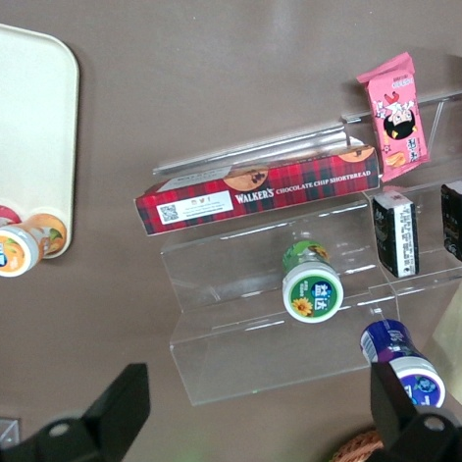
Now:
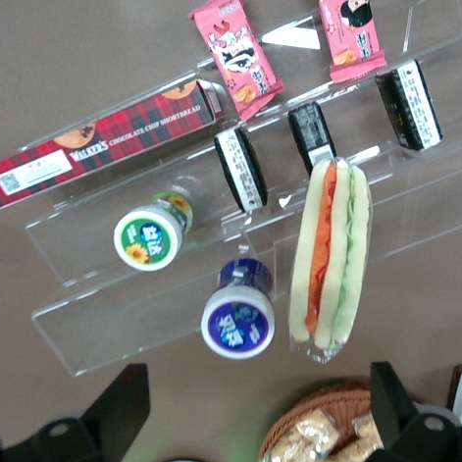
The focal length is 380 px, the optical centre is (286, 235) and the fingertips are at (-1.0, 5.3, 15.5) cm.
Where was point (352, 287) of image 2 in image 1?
out of view
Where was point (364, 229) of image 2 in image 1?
out of view
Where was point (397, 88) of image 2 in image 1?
out of view
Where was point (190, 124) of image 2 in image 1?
[357, 186]
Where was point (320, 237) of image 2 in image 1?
out of view
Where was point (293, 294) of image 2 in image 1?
out of view
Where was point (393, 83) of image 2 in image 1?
out of view
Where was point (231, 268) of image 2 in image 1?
[384, 330]
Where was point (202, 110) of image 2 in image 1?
[371, 175]
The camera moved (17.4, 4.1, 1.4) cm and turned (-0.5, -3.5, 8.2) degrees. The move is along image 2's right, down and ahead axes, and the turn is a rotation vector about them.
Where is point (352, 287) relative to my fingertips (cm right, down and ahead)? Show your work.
Same point in image 1: out of view, so can't triangulate
Depth: about 27.8 cm
Right of the camera = (x - centre x) * depth / focal length = (352 - 286) * 27.8 / 380 = 4.8 cm
Down from the camera = (y - centre y) * depth / focal length = (287 - 235) * 27.8 / 380 = 3.8 cm
Offset = (right, down, depth) - fingertips = (4.8, 3.8, 27.8) - (-1.0, 5.3, 15.5) = (5.8, -1.5, 12.3) cm
Is that point where the fingertips would close? no
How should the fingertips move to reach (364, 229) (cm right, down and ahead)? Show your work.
Same point in image 1: out of view, so can't triangulate
Depth: about 29.4 cm
Right of the camera = (x - centre x) * depth / focal length = (364 - 286) * 29.4 / 380 = 6.0 cm
Down from the camera = (y - centre y) * depth / focal length = (229 - 235) * 29.4 / 380 = -0.5 cm
Offset = (right, down, depth) - fingertips = (6.0, -0.5, 29.4) - (-1.0, 5.3, 15.5) = (7.0, -5.8, 13.9) cm
Is that point where the fingertips would close? no
